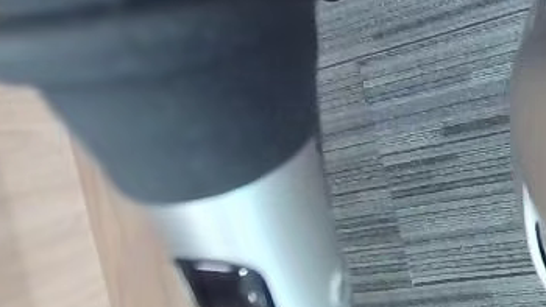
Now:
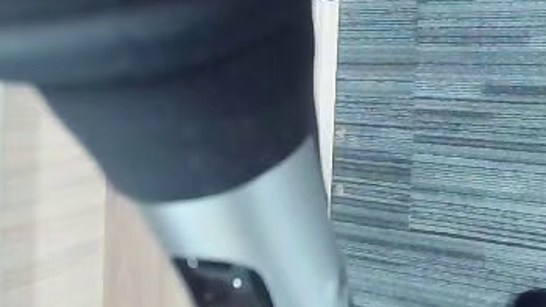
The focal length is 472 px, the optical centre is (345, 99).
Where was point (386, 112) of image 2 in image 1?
[359, 177]
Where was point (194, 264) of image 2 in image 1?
on the gripper
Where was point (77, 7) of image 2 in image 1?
on the gripper
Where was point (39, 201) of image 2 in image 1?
out of view
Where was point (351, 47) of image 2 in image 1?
hidden
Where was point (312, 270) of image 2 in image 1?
on the gripper
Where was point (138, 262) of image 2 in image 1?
out of view
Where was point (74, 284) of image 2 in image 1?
out of view
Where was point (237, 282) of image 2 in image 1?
on the gripper
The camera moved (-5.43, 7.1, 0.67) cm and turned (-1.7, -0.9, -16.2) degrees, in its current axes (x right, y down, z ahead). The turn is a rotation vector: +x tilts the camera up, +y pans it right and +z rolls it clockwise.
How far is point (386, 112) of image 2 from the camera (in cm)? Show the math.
In image 1: (359, 177)
Lens distortion: small
Without the rotation = (359, 177) rotated by (1.7, 0.9, 16.2) degrees = (346, 165)
Parallax in y = 165 - 112 = 53 px
Pixels from centre = 165 - 99 = 66 px
Depth = (focal length * move down - pixels from centre * move ahead) / parallax = (472 * 7.1 - 66 * 0.67) / 53 = (3351.2 - 44.22) / 53 = 3306.98 / 53 = 62.4 cm
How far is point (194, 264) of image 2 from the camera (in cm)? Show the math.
In image 1: it moves with the camera, so can't triangulate
Estimated depth ≈ 5.9 cm
